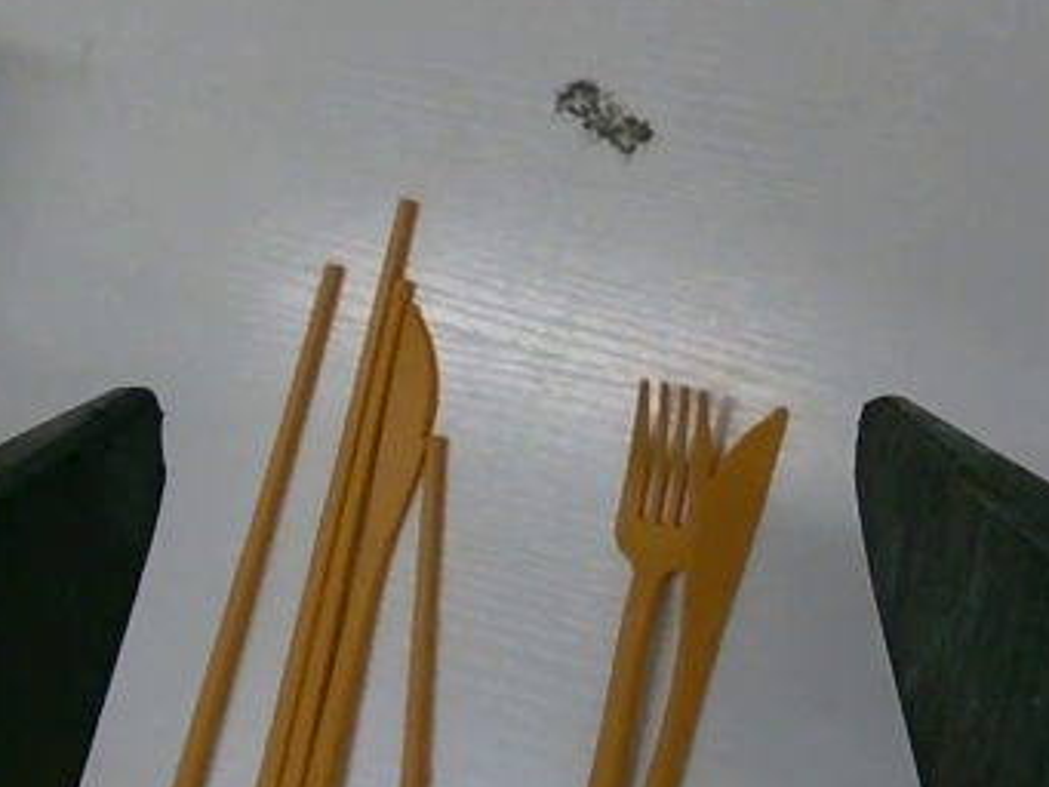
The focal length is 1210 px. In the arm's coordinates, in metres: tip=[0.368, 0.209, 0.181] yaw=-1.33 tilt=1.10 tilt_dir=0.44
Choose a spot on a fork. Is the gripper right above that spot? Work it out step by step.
Fork: at (669, 459)
Spot straight below the gripper: (756, 462)
Error right in the image ≈ -0.022 m
Error up in the image ≈ 0.001 m
Image right, in the arm's axes = (cos(yaw), sin(yaw)) = (cos(-1.33), sin(-1.33)) = (0.238, -0.971)
Image up, in the arm's axes = (-sin(yaw), cos(yaw)) = (0.971, 0.238)
Move = error right × image right + error up × image up = -0.022 × (0.238, -0.971) + 0.001 × (0.971, 0.238) = (-0.004, 0.022) m
New position = tip + move = (0.368, 0.209) + (-0.004, 0.022) = (0.364, 0.231) m
Length of the move = √((-0.004)² + 0.022²) = 0.022 m
Lined up (within 0.02 m)? 0.022 ≥ 0.02, so no
